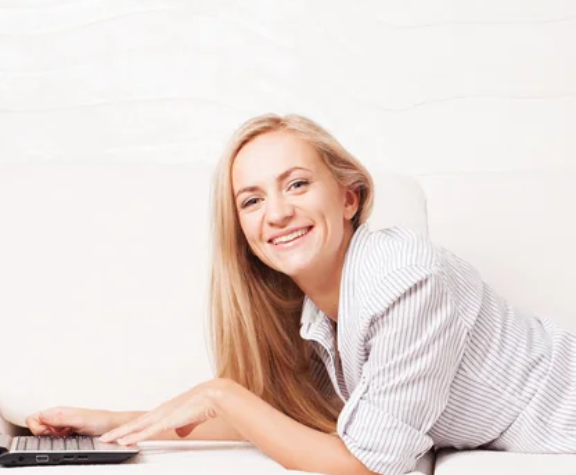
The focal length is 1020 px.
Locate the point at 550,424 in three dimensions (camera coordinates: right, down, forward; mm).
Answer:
(429, 306, 1665)

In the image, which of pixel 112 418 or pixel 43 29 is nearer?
pixel 112 418

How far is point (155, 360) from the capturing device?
6.54ft

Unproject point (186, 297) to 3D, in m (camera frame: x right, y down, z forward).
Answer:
(-0.20, 0.12, 2.05)

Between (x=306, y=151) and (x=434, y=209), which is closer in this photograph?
(x=306, y=151)

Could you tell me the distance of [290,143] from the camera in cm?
174

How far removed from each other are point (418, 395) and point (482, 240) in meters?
0.66

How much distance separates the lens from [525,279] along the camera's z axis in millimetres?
2069

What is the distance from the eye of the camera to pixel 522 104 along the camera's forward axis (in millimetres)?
2528

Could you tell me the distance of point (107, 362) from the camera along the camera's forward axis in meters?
1.99

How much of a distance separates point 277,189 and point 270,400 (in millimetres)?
380

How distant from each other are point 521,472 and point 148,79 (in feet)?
5.20

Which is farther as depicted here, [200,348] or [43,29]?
[43,29]

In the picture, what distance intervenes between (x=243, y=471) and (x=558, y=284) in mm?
902

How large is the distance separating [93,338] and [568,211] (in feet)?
3.29

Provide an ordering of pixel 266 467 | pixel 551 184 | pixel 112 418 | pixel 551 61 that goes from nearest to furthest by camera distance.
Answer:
pixel 266 467, pixel 112 418, pixel 551 184, pixel 551 61

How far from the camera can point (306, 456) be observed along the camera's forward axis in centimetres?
148

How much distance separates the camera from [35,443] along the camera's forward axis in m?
1.65

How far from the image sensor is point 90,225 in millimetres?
2116

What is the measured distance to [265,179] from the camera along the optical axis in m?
1.72

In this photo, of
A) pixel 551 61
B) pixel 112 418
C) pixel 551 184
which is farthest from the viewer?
pixel 551 61

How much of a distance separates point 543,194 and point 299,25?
2.65ft

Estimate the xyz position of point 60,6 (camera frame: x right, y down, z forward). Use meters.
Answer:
(-0.59, -0.60, 2.65)
